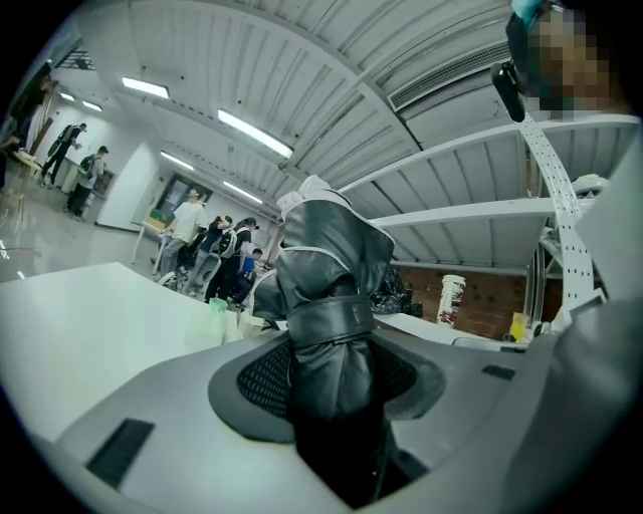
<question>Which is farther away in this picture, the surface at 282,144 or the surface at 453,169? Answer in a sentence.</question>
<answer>In terms of distance to the camera, between the surface at 282,144 and the surface at 453,169 the larger belongs to the surface at 282,144.</answer>
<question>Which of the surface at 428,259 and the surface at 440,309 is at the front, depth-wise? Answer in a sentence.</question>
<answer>Between the surface at 428,259 and the surface at 440,309, the one closer to the camera is the surface at 440,309.</answer>
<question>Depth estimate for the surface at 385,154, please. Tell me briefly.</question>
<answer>From the lens, the surface at 385,154 is about 1.78m away.</answer>
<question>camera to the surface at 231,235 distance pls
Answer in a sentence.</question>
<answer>Along the camera's viewing axis, the surface at 231,235 is 1.90m out.</answer>
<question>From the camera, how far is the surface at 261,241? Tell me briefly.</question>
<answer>The surface at 261,241 sits 4.66m from the camera.</answer>
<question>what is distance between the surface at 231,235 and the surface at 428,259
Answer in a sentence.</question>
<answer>Going straight from the surface at 231,235 to the surface at 428,259 covers 2.24m.</answer>
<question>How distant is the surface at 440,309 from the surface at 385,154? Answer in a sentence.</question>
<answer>The distance of the surface at 385,154 from the surface at 440,309 is about 2.11m.</answer>
